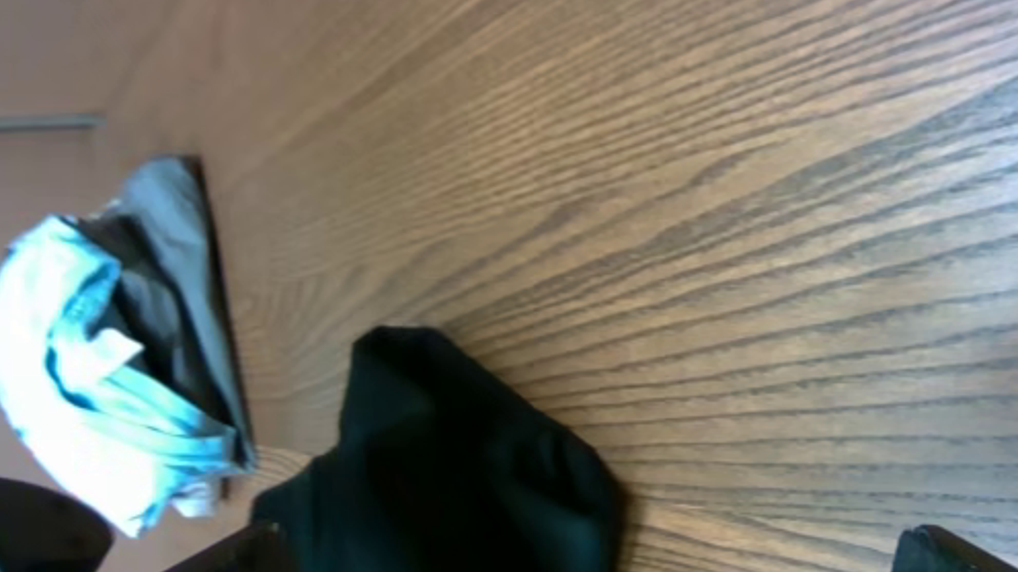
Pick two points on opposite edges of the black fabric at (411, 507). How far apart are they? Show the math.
Actual span ≈ 14.8 cm
Endpoints: (255, 507), (620, 507)
Span in the image = 620 - 255 = 365 px
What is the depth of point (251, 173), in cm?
48.3
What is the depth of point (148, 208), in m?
0.55
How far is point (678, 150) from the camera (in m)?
0.22
